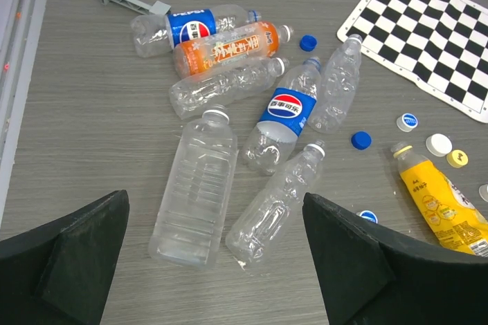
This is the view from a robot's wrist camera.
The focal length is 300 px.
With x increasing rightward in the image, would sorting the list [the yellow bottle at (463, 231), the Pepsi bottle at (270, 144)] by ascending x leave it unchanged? no
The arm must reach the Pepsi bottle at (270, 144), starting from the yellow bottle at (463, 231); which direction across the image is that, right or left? left
